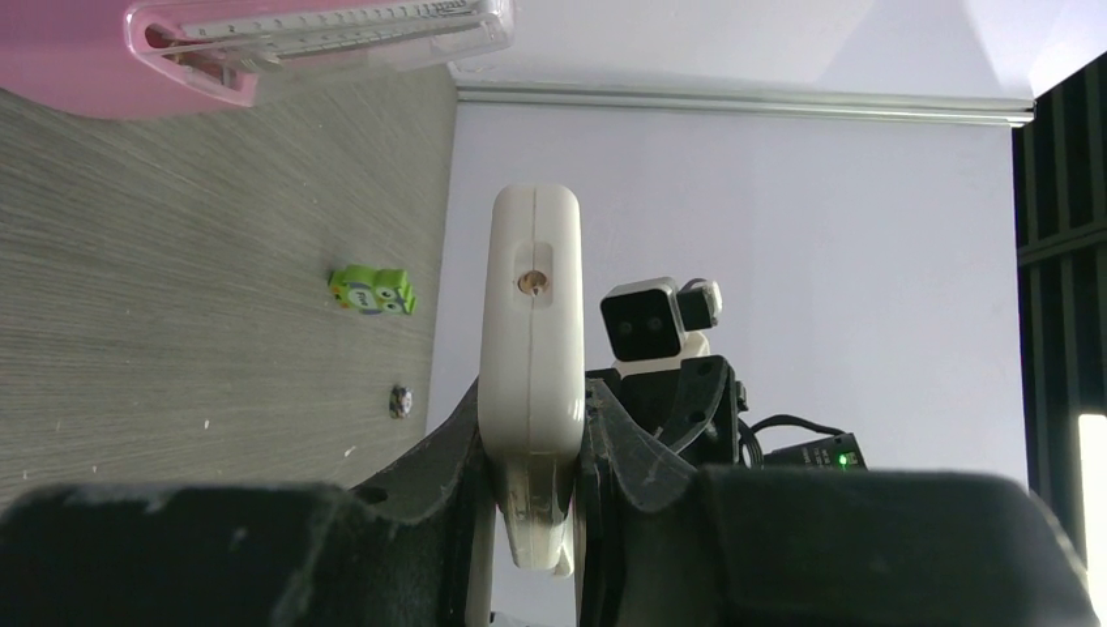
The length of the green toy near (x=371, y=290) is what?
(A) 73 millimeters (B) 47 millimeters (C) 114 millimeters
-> A
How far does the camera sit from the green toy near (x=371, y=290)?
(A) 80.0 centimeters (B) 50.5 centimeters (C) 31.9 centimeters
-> B
